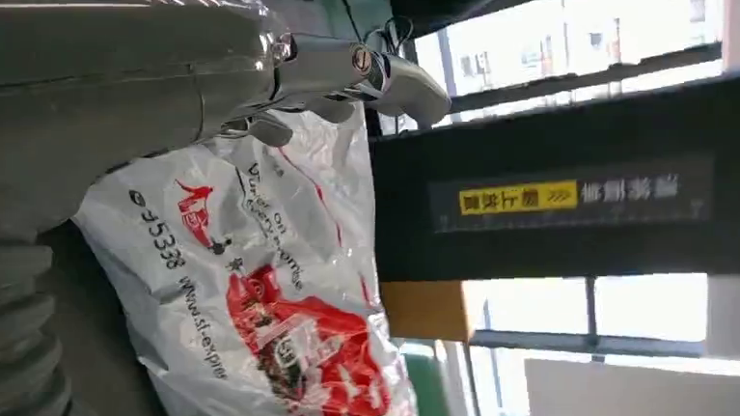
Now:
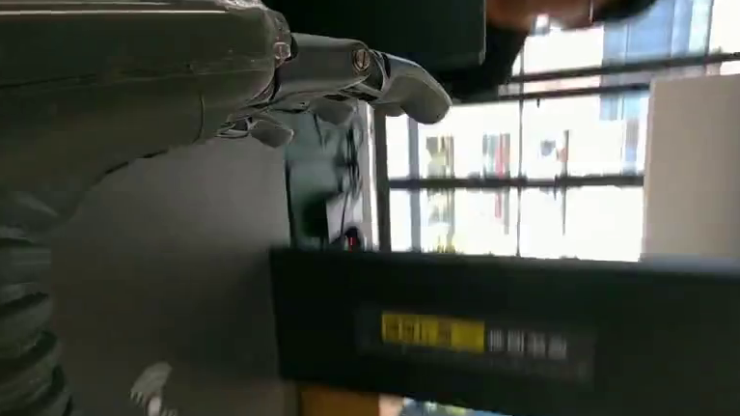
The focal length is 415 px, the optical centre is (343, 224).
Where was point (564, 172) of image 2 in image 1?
[618, 62]
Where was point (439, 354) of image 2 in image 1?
[526, 219]
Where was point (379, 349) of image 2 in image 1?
[459, 225]
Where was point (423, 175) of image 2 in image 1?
[460, 94]
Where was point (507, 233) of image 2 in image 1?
hidden
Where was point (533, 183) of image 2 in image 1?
[584, 82]
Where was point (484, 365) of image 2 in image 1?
[579, 220]
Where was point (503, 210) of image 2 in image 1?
hidden
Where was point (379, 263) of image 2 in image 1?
[448, 136]
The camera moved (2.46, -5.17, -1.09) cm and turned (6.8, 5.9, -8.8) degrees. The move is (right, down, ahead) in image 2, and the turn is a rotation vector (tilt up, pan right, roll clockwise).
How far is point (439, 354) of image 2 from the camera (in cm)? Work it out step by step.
In image 1: (526, 219)
Lens distortion: small
With the camera's turn undone = (526, 219) rotated by (-6.8, -5.9, 8.8) degrees = (474, 292)
Shift in y = 292 − 354 = -62 px
Pixels from centre = 292 − 224 = 68 px
Depth = (focal length × move down − pixels from centre × move ahead) / shift = (415 × (-5.17) − 68 × (-1.09)) / (-62) = (-2145.55 − (-74.12)) / (-62) = -2071.43 / (-62) = 33.4 cm
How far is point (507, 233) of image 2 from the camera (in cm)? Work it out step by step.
In image 1: hidden, so can't triangulate
Depth ≈ 223.6 cm
